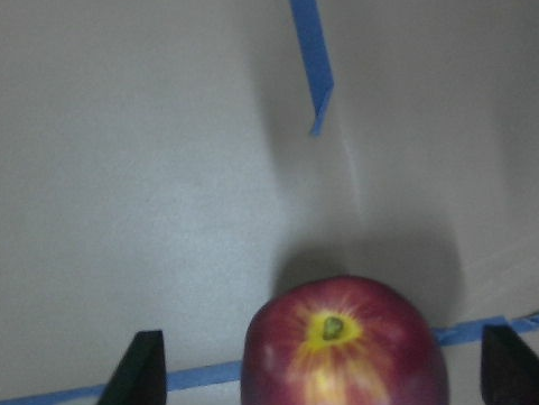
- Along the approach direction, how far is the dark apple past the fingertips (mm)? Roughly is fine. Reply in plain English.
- 19mm or so.
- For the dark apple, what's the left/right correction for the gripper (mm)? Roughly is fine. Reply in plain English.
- That's 8mm to the right.
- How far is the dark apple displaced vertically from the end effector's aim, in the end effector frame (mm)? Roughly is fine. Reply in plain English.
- Jog 13mm down.
